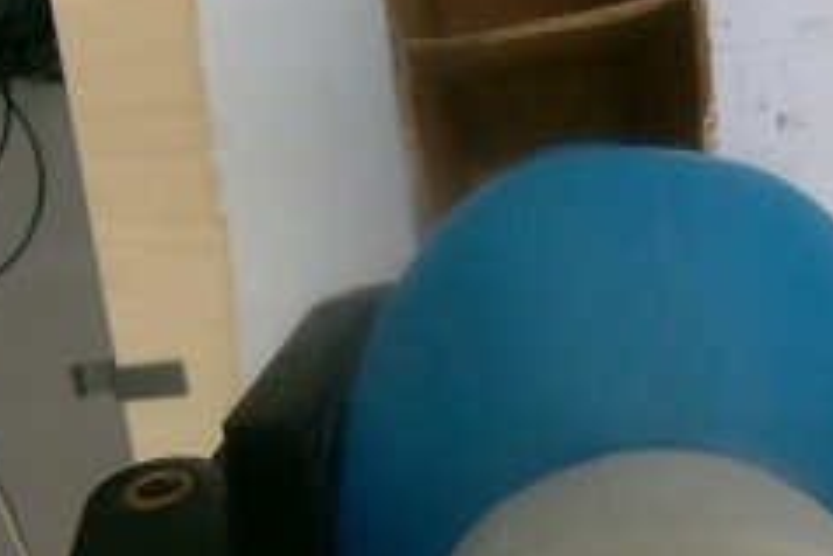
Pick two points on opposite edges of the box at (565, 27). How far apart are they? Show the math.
Real size ≈ 9.8 cm
Edges: (393, 49), (706, 10)
Size in pixels = √((706 - 393)² + (49 - 10)²) = 315 px
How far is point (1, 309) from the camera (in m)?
1.112
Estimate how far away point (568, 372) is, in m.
0.070
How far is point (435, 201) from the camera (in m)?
0.272
